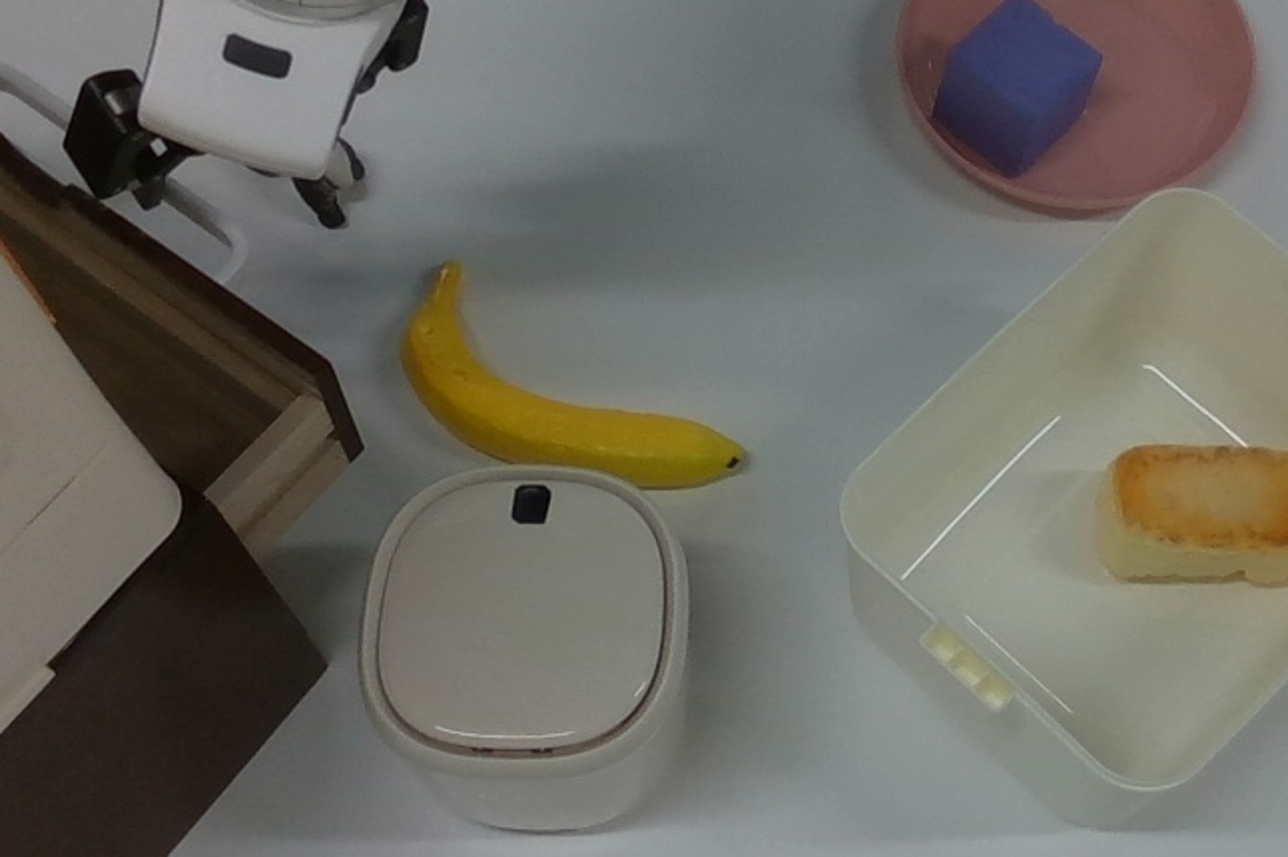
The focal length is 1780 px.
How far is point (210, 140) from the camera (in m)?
0.60
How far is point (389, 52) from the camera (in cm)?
77.0
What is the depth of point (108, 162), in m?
0.70
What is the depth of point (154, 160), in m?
0.72
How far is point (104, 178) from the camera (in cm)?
70.5
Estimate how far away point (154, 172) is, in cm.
73.0
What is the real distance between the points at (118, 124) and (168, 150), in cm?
4.5
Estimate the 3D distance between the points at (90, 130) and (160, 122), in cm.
12.1
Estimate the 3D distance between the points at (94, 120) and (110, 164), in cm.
1.8
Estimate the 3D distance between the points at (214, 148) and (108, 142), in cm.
11.3
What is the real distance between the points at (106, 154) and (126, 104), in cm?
2.5
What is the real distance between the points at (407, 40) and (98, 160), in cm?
13.7
